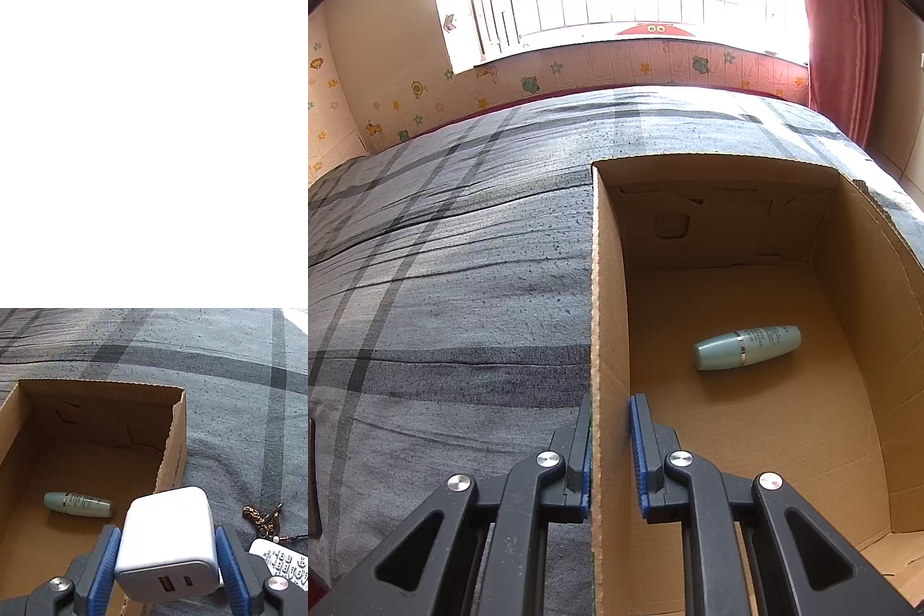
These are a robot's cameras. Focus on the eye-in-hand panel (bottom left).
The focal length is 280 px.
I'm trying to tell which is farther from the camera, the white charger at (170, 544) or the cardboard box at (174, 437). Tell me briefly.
Probably the cardboard box.
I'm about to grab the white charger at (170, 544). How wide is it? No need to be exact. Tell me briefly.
Looks like 0.04 metres.
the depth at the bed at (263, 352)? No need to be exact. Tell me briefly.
Maybe 0.46 metres.
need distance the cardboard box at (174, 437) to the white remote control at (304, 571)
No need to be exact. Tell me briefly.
Just about 0.20 metres.
